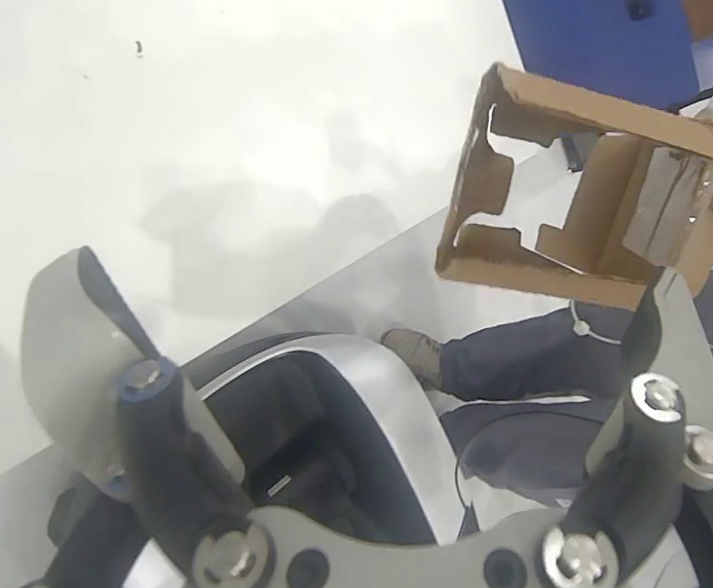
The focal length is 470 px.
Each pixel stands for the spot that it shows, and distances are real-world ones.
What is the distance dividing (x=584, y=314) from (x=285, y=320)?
0.640 metres

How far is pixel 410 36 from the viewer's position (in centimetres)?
49.2

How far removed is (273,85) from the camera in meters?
0.387

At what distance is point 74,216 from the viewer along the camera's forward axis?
0.992 ft

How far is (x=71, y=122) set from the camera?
301 millimetres

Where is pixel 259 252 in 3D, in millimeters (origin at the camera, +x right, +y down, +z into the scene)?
(-75, -33, 376)

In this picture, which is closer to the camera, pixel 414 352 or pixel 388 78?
pixel 388 78

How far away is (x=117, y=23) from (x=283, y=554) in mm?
367

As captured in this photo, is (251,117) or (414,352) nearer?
(251,117)

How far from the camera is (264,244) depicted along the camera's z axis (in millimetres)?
378

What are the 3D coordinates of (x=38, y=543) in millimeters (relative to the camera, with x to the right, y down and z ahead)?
(-528, 414, 844)

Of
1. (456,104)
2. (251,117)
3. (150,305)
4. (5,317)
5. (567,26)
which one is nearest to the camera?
(5,317)

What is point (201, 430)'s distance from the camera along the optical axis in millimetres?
84

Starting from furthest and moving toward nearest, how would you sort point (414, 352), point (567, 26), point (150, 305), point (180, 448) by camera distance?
1. point (414, 352)
2. point (567, 26)
3. point (150, 305)
4. point (180, 448)

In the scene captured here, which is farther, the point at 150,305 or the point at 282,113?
the point at 282,113

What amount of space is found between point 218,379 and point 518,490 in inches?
24.28

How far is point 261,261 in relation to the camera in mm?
377

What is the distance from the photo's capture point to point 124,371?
8.9 centimetres

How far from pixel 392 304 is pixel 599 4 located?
88.1 centimetres

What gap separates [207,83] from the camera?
1.163 feet

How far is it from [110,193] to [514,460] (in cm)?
83.1

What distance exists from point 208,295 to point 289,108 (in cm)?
17.2

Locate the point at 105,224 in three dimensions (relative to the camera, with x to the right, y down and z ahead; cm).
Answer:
(-16.0, -4.5, 31.2)
